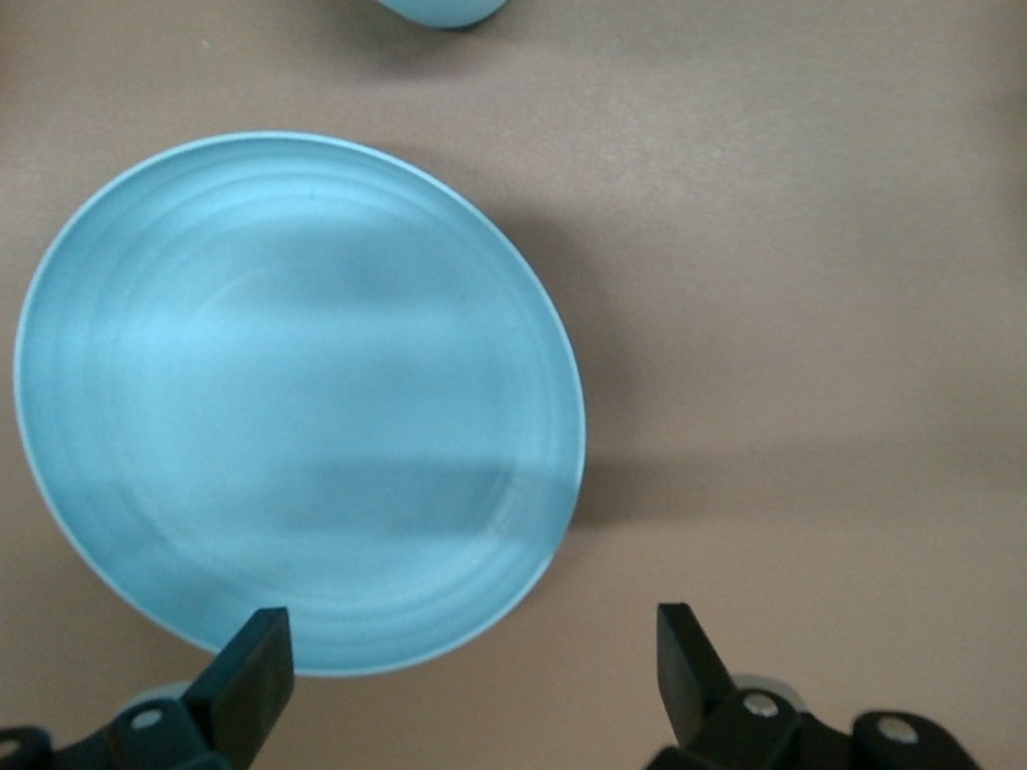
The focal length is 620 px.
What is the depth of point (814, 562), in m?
0.25
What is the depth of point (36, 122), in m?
0.21
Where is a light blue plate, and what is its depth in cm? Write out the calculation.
Pixel: (297, 384)
Opposite edges: (20, 329), (581, 472)
Apparent size = √((581 - 20)² + (472 - 329)²) = 579 px
True size ≈ 20.1 cm
Distance = focal length × true size / apparent size = 620 × 20.1 / 579 = 21.5 cm
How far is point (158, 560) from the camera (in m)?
0.25
